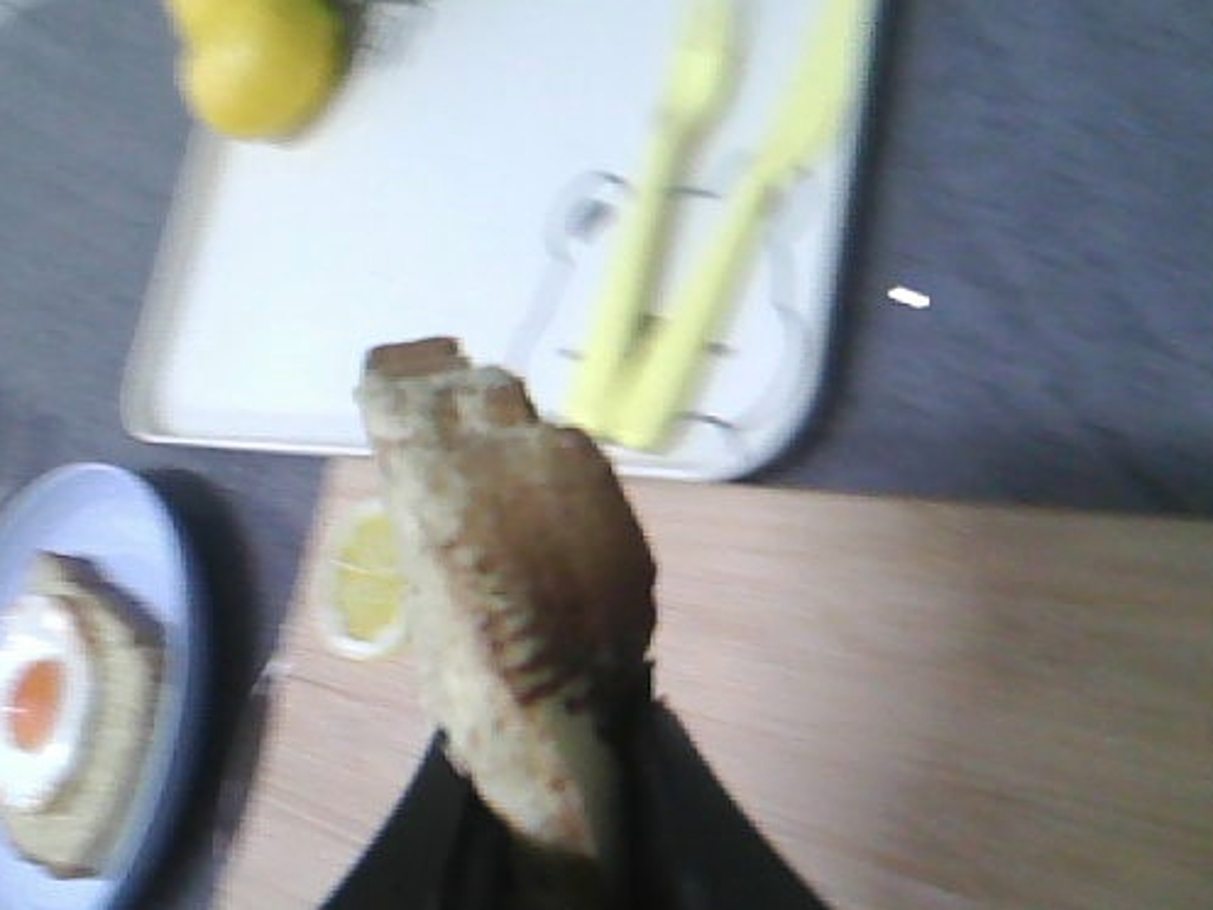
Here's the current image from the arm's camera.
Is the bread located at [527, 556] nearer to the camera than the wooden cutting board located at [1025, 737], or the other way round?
bread
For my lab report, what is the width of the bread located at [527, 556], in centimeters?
2.2
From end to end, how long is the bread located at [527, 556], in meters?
0.045
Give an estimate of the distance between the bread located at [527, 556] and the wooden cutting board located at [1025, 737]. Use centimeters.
19.1
